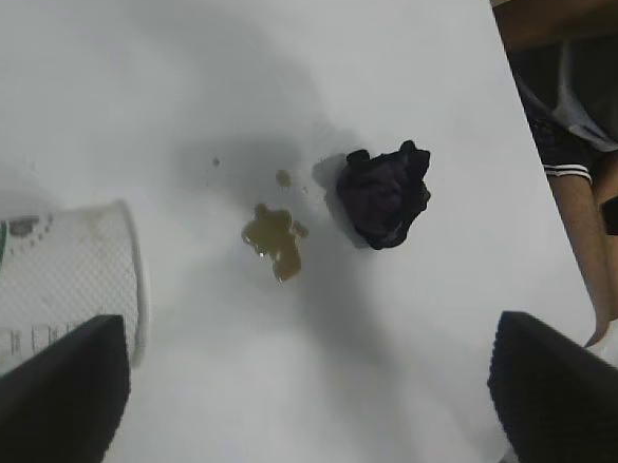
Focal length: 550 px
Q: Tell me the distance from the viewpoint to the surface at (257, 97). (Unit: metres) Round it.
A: 0.40 metres from the camera.
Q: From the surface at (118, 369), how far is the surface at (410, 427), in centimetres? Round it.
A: Just about 39 centimetres.
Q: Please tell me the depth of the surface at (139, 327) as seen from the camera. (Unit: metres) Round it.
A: Close to 0.25 metres.
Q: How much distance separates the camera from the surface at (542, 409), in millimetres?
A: That's 103 millimetres.
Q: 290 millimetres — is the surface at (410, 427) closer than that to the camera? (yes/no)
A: No.
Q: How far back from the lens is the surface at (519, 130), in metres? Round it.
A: Approximately 0.65 metres.
